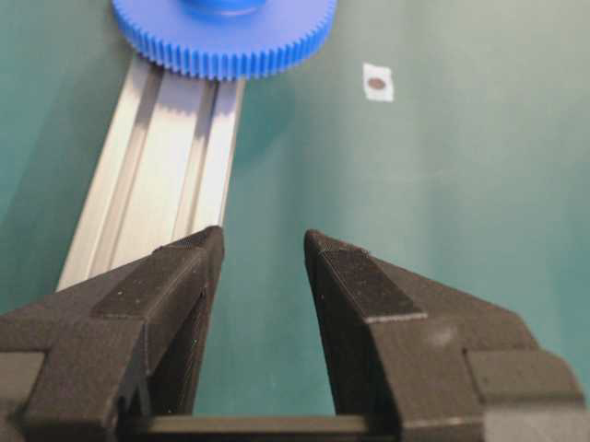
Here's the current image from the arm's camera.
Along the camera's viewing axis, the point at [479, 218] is 30.9 centimeters out.
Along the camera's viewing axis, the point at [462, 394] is 8.0 centimeters out.
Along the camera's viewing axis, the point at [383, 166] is 32.4 centimeters out.
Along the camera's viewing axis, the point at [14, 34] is 35.6 centimeters out.
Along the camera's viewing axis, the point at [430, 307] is 10.1 centimeters out.
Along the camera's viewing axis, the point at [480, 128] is 34.9 centimeters out.
